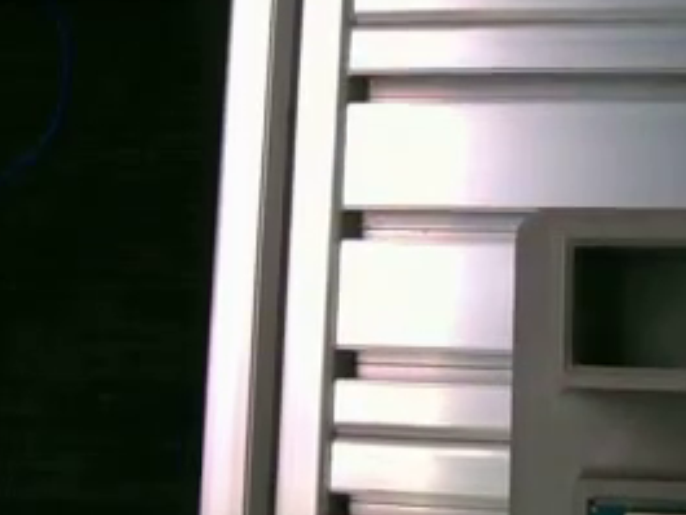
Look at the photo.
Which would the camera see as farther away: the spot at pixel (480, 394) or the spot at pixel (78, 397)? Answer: spot at pixel (78, 397)
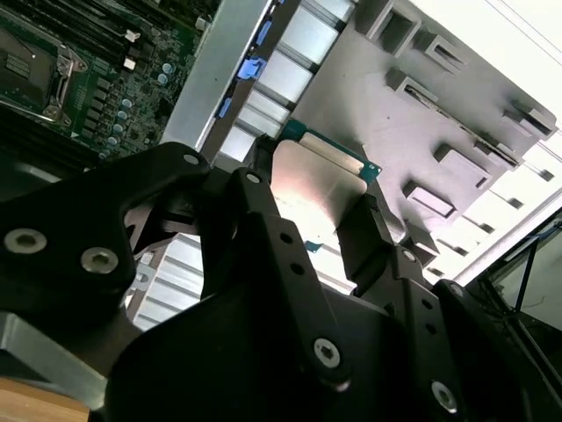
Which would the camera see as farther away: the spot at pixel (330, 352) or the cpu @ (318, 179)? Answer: cpu @ (318, 179)
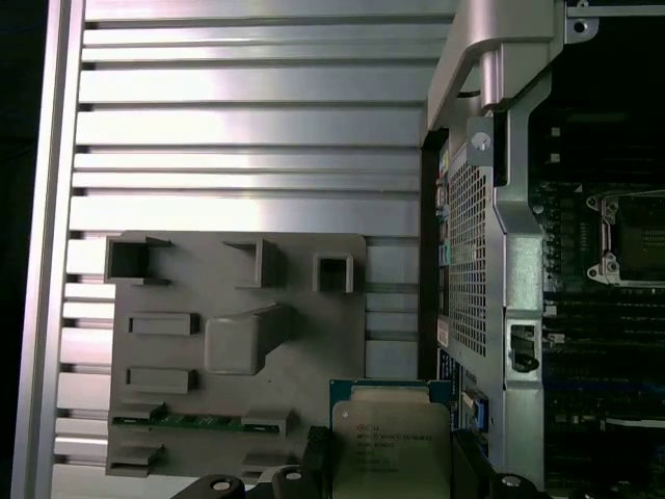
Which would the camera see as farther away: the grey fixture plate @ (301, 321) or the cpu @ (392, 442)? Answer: grey fixture plate
